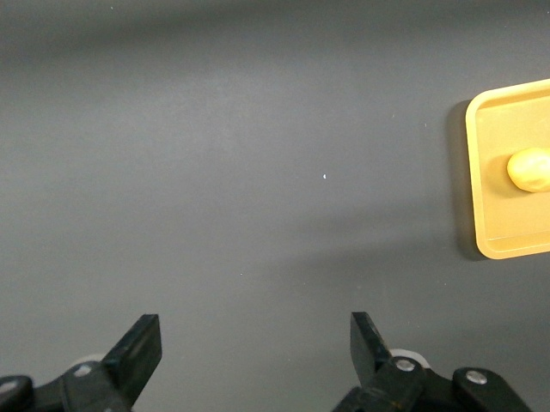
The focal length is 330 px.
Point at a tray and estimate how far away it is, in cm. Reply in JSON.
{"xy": [490, 172], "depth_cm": 53.0}
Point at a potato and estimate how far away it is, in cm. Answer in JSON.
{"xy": [530, 168], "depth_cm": 49.1}
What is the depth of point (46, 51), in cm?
52.4
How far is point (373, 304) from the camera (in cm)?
57.9
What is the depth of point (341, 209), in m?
0.55
